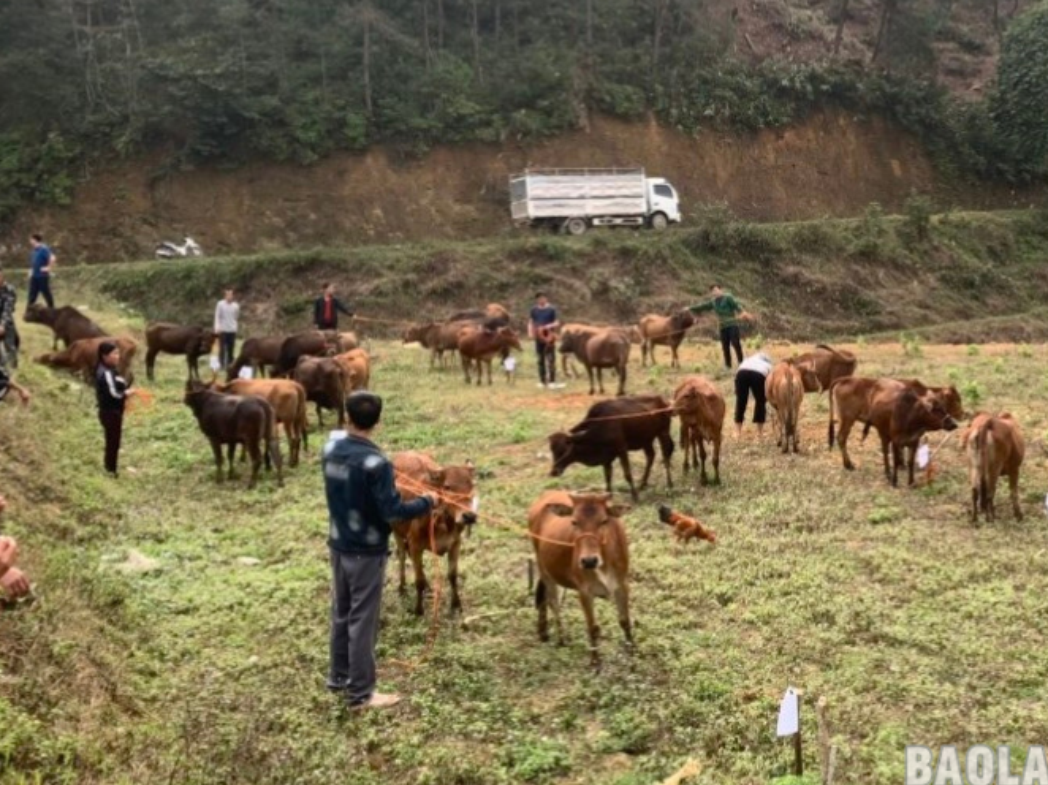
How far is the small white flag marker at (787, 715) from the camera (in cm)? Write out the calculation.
Edge pixels: (789, 687), (787, 737)
Physical size across the line of sight ≈ 29.5 cm
Apparent size = √((789 - 787)² + (737 - 687)²) = 50 px
Focal length ≈ 1090 px
Distance = focal length × physical size / apparent size = 1090 × 29.5 / 50 = 643.1 cm
